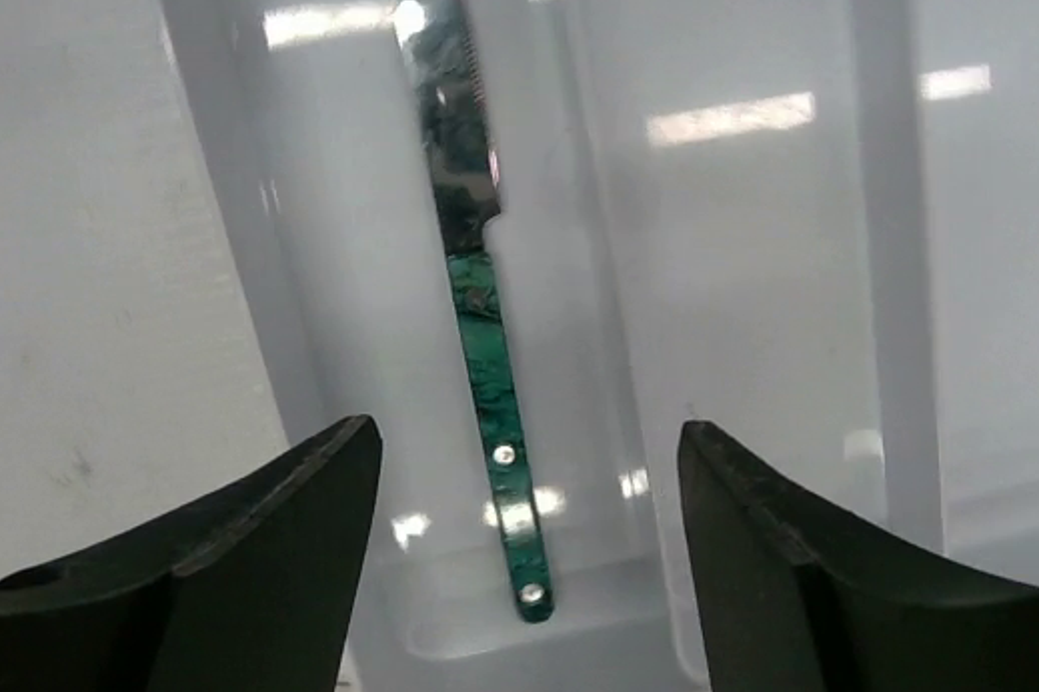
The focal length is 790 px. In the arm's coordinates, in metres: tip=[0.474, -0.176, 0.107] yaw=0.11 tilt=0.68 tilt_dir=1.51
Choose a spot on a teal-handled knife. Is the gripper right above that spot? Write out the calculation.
Teal-handled knife: at (491, 395)
Spot straight below the gripper: (502, 355)
Error right in the picture ≈ -0.003 m
Error up in the picture ≈ -0.012 m
Picture right, in the arm's axes = (cos(yaw), sin(yaw)) = (cos(0.11), sin(0.11)) = (0.994, 0.110)
Picture up, in the arm's axes = (-sin(yaw), cos(yaw)) = (-0.110, 0.994)
Move = error right × picture right + error up × picture up = -0.003 × (0.994, 0.110) + (-0.012) × (-0.110, 0.994) = (-0.002, -0.012) m
Goal = tip + move = (0.474, -0.176) + (-0.002, -0.012) = (0.472, -0.188) m
Length of the move = √((-0.002)² + (-0.012)²) = 0.012 m
Lined up (within 0.02 m)? 0.012 < 0.02, so yes
